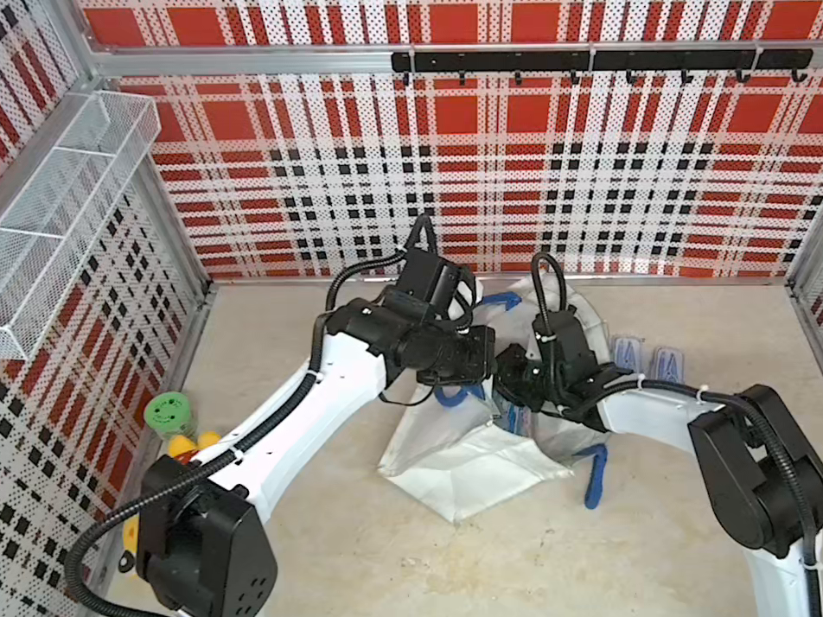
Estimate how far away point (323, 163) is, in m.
1.079
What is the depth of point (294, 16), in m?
0.884
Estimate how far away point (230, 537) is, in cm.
44.3
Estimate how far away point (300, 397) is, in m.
0.529
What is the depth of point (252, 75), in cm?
94.8
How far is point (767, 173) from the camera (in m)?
1.094
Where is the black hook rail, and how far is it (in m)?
(517, 62), 0.885 m
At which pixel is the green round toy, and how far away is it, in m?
(169, 412), 0.995 m
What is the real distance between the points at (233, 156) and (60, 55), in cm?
26.6
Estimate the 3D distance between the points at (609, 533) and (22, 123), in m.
0.952
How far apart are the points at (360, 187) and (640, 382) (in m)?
0.652
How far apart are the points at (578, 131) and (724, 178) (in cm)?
28.5
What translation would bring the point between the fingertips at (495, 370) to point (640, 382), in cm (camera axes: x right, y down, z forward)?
15.5, 0.7, -13.7
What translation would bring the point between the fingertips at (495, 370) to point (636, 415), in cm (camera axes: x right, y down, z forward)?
15.0, 4.3, -14.2
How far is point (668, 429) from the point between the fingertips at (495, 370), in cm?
26.0
